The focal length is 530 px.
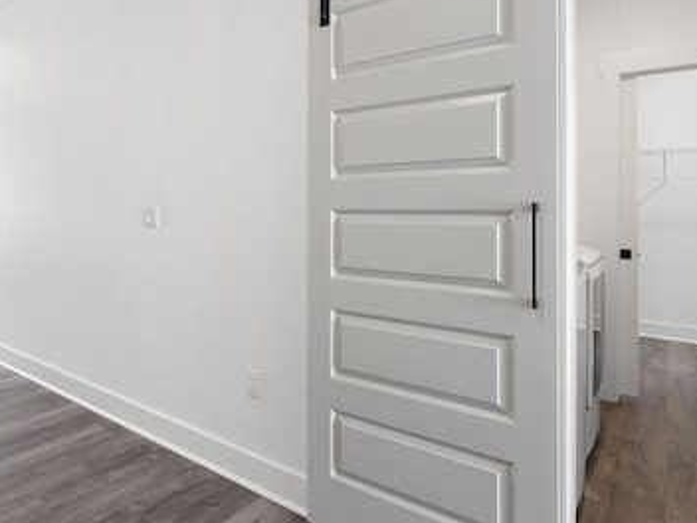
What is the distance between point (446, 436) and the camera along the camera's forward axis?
186cm

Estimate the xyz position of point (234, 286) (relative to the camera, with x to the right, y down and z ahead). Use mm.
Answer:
(-535, 108, 2386)

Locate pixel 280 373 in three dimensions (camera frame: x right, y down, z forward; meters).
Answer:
(-0.31, 0.47, 2.30)

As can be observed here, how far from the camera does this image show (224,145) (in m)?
2.33

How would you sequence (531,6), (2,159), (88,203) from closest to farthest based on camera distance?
(531,6) < (88,203) < (2,159)

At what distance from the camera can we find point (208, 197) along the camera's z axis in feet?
7.90

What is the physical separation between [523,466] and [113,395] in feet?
7.17

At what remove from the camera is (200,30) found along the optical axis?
7.67ft

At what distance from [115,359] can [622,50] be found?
369cm

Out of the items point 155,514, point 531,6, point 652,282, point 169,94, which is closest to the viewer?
point 531,6

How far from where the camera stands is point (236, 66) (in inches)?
88.5

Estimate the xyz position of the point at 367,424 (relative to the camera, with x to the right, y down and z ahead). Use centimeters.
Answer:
(4, 57, 202)

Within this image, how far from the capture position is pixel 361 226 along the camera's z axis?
1939 millimetres

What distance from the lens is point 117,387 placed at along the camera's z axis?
115 inches

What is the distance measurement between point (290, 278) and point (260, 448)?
30.5 inches

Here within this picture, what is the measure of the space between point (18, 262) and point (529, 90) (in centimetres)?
350

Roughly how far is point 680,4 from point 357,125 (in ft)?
8.81

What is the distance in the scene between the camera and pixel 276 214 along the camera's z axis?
2233mm

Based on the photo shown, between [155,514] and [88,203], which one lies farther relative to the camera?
[88,203]

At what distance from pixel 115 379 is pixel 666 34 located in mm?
3882

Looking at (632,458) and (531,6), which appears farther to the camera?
(632,458)

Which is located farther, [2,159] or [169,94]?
[2,159]

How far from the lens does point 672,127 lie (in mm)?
5472
